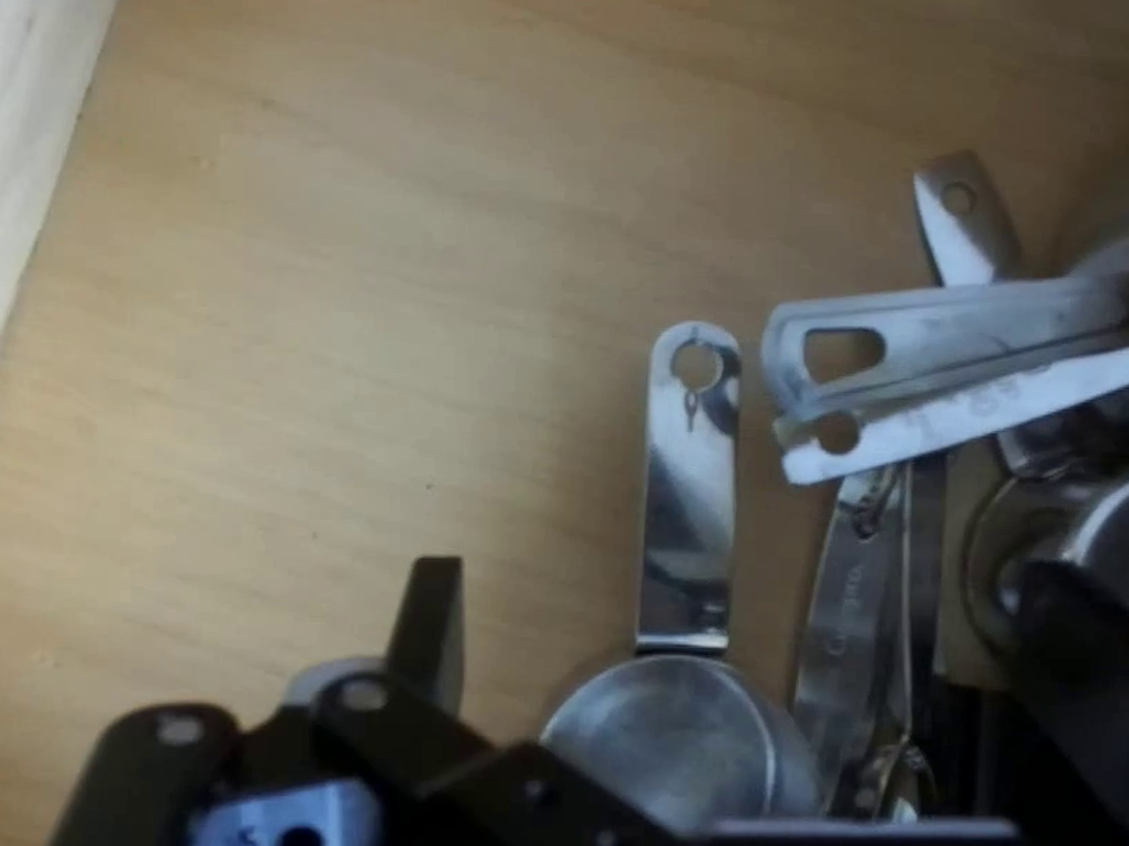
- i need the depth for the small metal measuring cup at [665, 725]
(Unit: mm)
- 204 mm.
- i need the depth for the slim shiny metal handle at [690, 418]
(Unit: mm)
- 196 mm.
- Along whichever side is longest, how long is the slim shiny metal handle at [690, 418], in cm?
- 6.4 cm.
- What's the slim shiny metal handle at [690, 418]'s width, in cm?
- 1.7 cm.
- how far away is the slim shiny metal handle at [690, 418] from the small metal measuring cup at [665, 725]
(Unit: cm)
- 6.2 cm.
